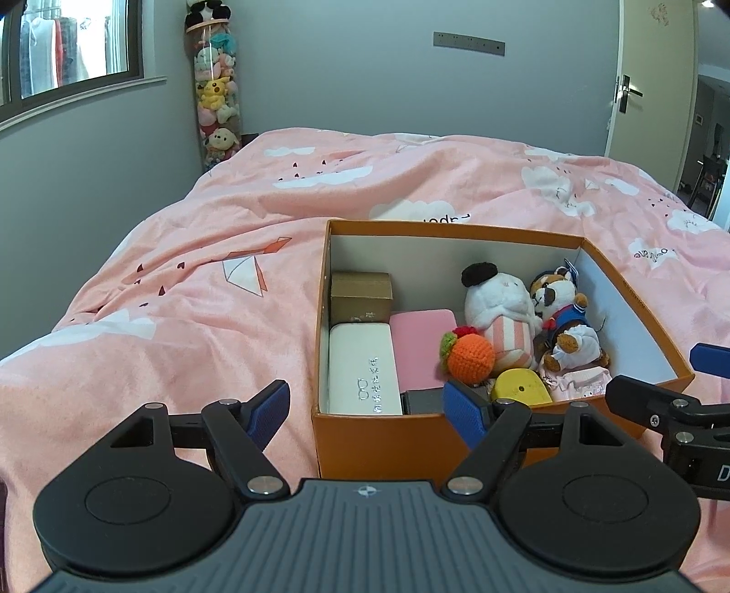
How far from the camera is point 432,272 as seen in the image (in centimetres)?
35.2

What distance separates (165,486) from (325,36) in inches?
82.77

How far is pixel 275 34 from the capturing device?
145.4 cm

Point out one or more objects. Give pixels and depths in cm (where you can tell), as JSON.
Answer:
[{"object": "orange crochet fruit", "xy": [470, 358], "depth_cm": 26.1}, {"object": "rumpled pink duvet", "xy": [205, 283], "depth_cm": 34.4}, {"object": "open orange box", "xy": [456, 230], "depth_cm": 32.1}, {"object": "door", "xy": [657, 82]}, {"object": "white plush", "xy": [499, 310], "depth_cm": 30.1}, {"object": "pink case", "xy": [420, 346], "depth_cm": 32.0}]

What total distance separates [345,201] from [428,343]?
285mm

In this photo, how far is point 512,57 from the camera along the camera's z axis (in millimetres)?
1420

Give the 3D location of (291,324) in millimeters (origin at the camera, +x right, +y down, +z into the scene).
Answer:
(-73, 20, 329)

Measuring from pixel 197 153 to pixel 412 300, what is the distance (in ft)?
6.299

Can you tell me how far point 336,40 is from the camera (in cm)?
148.0

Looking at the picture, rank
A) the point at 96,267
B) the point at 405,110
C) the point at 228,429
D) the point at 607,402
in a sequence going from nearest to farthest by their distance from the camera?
1. the point at 228,429
2. the point at 607,402
3. the point at 96,267
4. the point at 405,110

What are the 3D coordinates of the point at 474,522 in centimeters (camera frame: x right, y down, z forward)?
(1.9, 3.9, 4.9)

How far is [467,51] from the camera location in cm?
144.8

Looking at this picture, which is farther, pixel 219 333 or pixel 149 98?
pixel 149 98

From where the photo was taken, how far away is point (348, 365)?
0.945ft

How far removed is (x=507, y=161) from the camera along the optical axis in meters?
0.588

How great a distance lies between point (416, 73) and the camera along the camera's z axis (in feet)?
5.151

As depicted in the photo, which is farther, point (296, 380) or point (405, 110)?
point (405, 110)

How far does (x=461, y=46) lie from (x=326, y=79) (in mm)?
798
